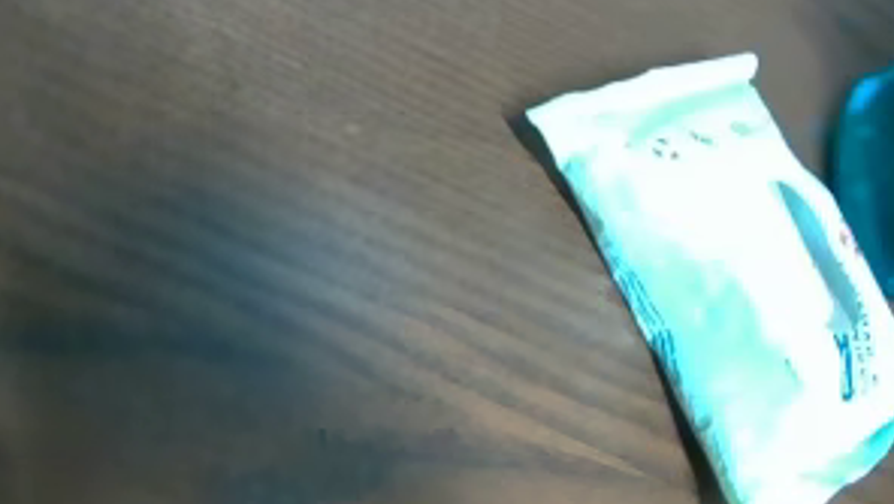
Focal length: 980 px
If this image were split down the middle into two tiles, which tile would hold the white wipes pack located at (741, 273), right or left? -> Right.
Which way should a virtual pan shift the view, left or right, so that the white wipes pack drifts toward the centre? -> Right.
